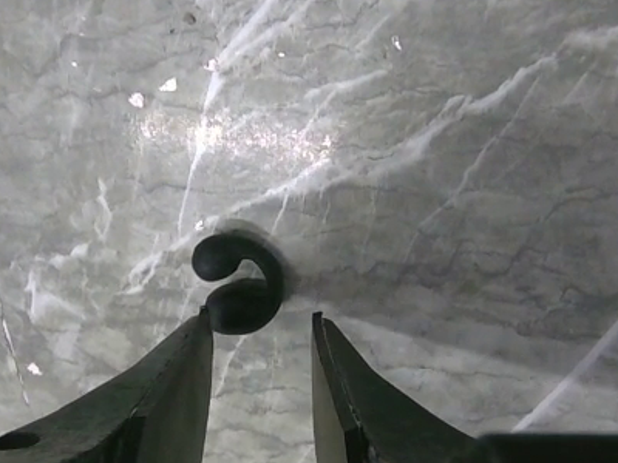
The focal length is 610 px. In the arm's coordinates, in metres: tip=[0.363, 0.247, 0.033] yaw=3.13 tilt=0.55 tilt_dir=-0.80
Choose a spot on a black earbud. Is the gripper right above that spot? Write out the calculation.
Black earbud: at (241, 304)
Going straight down, the gripper lands at: (282, 302)
Error right in the picture ~ -0.011 m
Error up in the picture ~ -0.002 m
Picture right, in the arm's axes = (cos(yaw), sin(yaw)) = (cos(3.13), sin(3.13)) = (-1.000, 0.012)
Picture up, in the arm's axes = (-sin(yaw), cos(yaw)) = (-0.012, -1.000)
Move = error right * picture right + error up * picture up = -0.011 * (-1.000, 0.012) + (-0.002) * (-0.012, -1.000) = (0.011, 0.002) m
Target = tip + move = (0.363, 0.247) + (0.011, 0.002) = (0.374, 0.249) m
Distance to move = sqrt(0.011**2 + 0.002**2) = 0.011 m
Lined up (within 0.02 m)? 0.011 < 0.02, so yes
